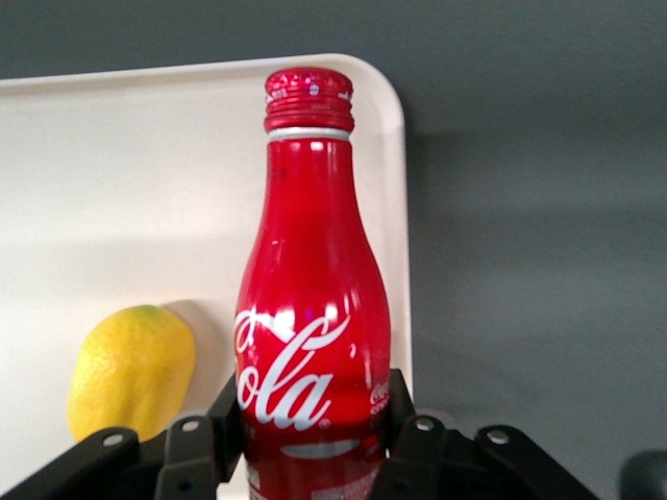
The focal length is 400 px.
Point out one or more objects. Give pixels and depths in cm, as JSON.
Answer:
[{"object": "bottle", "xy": [312, 302], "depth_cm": 11.0}, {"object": "tray", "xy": [126, 156], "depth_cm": 21.6}]

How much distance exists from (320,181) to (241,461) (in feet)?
0.614

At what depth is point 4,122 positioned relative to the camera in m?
0.218

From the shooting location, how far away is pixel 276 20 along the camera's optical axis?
204 millimetres

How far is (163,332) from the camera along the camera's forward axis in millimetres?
194

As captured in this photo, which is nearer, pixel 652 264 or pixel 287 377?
pixel 287 377

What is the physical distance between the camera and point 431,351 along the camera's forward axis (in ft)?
0.725

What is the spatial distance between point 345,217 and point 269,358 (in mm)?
46

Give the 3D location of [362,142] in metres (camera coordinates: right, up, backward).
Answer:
(0.012, 0.056, -0.207)

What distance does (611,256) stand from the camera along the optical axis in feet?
0.683

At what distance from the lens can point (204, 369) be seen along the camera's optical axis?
228 millimetres

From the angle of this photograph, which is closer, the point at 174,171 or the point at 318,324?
the point at 318,324

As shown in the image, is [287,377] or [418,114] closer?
[287,377]

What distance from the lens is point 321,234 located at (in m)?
0.113

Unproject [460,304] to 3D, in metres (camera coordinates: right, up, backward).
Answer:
(0.066, -0.029, -0.217)

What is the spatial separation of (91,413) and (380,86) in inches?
8.05

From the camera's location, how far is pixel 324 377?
0.110 metres

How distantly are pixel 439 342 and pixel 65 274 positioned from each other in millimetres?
214
